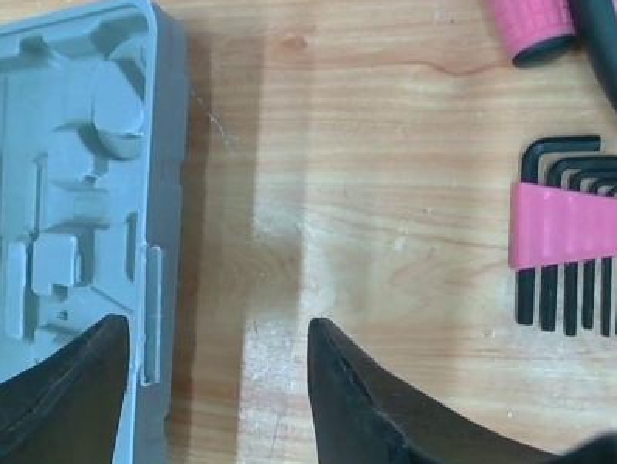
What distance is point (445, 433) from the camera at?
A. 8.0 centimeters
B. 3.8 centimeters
A.
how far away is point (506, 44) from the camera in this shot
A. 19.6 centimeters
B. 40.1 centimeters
A.
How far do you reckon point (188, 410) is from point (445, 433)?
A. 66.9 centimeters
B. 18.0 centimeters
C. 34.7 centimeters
B.
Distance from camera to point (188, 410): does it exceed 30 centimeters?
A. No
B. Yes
A.
